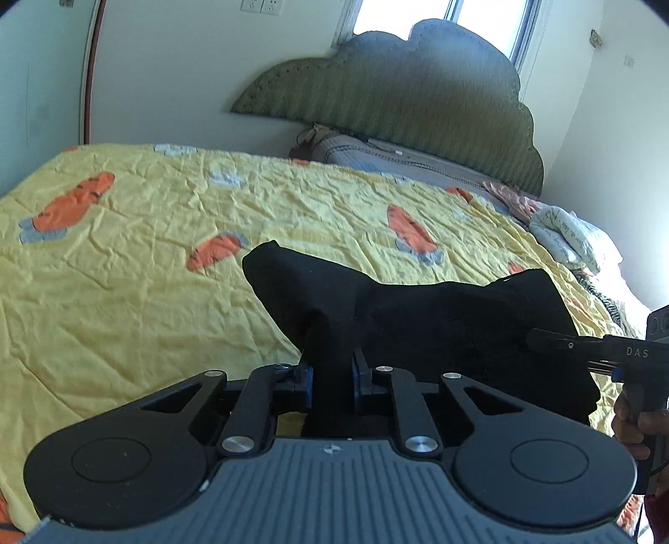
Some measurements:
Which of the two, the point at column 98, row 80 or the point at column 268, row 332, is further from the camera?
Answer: point at column 98, row 80
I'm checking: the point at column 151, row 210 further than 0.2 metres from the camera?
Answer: Yes.
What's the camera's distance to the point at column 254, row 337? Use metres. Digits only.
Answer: 0.284
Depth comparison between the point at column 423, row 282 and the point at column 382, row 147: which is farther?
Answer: point at column 382, row 147
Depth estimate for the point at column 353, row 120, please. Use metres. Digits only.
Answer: 1.360
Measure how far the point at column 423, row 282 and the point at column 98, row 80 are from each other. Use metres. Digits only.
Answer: 1.580
